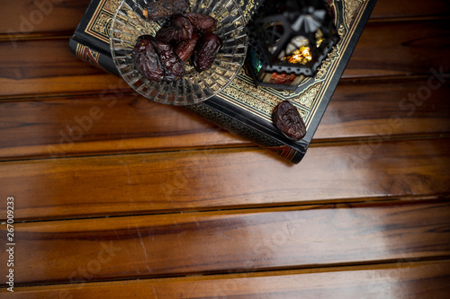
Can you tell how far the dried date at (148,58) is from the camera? Maybe 37.4 cm.
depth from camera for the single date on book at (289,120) It's 42.3 cm away.
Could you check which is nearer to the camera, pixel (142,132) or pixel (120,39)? Pixel (120,39) is nearer the lens.
